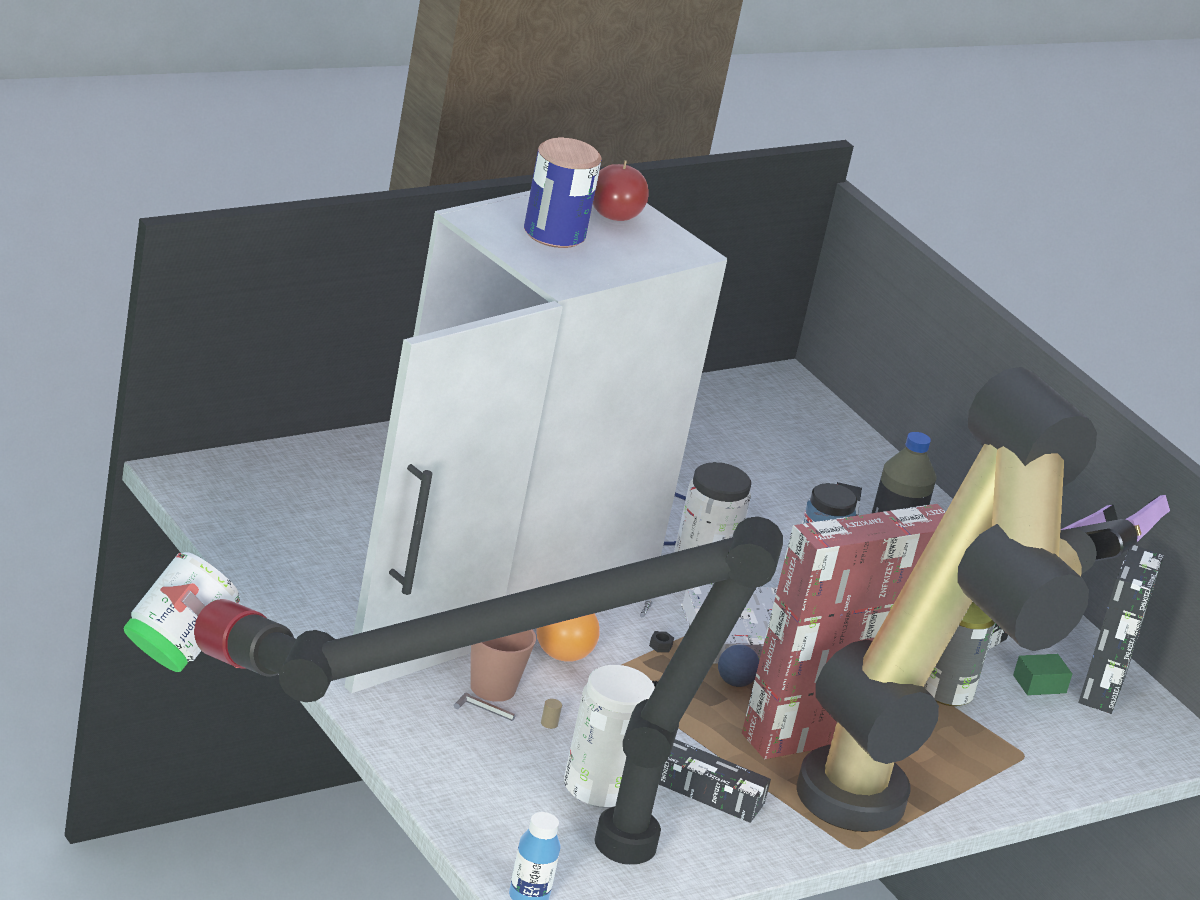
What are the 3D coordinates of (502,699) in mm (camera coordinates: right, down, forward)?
(-114, 292, 3877)

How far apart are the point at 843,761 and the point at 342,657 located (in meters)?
0.66

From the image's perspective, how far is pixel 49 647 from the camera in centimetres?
485.9

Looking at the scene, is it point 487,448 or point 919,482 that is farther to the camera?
point 919,482

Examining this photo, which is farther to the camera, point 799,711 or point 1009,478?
point 799,711

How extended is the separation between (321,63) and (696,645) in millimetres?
3430

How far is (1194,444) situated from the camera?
6.03 m

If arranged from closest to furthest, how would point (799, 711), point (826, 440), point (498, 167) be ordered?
point (799, 711)
point (826, 440)
point (498, 167)

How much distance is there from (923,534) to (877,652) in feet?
0.53

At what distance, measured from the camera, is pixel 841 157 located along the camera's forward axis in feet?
14.99

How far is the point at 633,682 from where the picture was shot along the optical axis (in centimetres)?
369.8

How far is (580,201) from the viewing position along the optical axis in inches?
150.75

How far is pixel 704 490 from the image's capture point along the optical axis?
13.431 ft

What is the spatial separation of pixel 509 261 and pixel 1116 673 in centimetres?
92.0

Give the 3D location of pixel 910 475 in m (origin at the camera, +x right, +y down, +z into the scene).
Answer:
(0.397, 0.033, 4.241)

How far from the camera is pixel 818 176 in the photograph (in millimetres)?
4564

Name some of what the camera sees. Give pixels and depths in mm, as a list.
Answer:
- cup [500,665]: 3840 mm
- jar [603,733]: 3679 mm

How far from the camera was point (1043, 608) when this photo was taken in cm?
353.0
